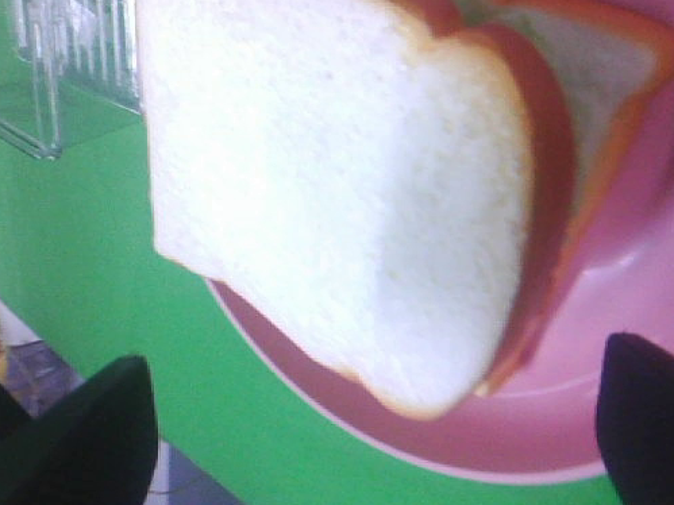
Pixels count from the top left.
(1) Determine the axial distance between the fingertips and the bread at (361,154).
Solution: 45mm
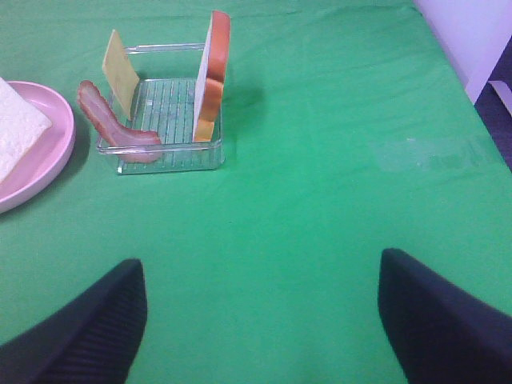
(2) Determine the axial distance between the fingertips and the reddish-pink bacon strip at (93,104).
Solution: 323mm
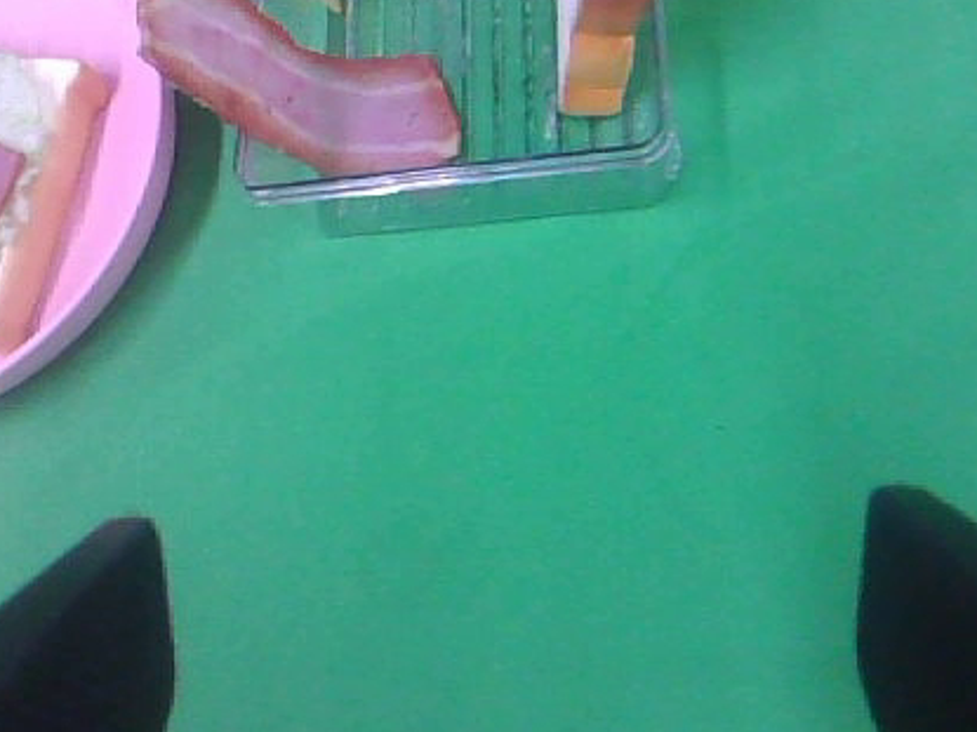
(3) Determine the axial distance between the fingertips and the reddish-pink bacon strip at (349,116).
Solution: 273mm
